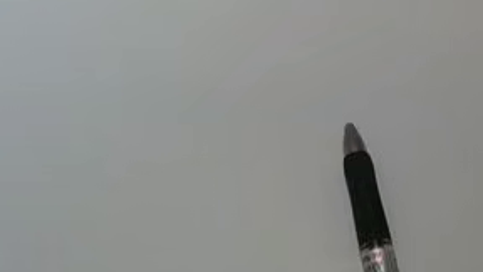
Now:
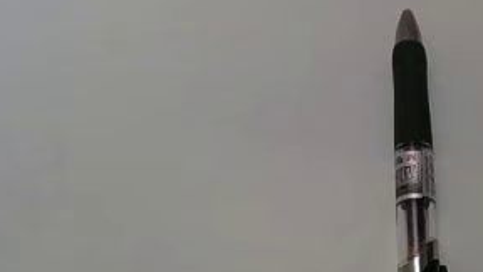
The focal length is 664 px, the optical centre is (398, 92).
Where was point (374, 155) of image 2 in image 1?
[343, 254]
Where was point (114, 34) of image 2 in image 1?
[117, 142]
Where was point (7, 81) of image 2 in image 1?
[20, 184]
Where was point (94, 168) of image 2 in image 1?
[96, 265]
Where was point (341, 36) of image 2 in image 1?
[317, 146]
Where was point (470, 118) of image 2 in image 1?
[427, 223]
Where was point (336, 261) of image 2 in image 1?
out of view
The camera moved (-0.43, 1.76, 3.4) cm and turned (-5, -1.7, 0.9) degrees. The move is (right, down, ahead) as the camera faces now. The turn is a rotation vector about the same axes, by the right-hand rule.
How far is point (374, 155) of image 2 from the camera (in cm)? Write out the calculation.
In image 1: (343, 254)
Lens distortion: small
Corrected for the turn = (343, 254) rotated by (5, 1.7, -0.9) degrees = (366, 194)
Shift in y = 194 - 155 = 39 px
Pixels from centre = 194 - 92 = 102 px
Depth = (focal length * move down - pixels from centre * move ahead) / shift = (664 * 1.76 - 102 * 3.4) / 39 = (1168.64 - 346.8) / 39 = 821.84 / 39 = 21.1 cm
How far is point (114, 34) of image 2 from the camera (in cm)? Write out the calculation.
In image 1: (117, 142)
Lens distortion: small
Corrected for the turn = (117, 142) rotated by (5, 1.7, -0.9) degrees = (141, 88)
Shift in y = 88 - 34 = 54 px
Pixels from centre = 88 - 92 = -4 px
Depth = (focal length * move down - pixels from centre * move ahead) / shift = (664 * 1.76 - (-4) * 3.4) / 54 = (1168.64 - (-13.6)) / 54 = 1182.24 / 54 = 21.9 cm
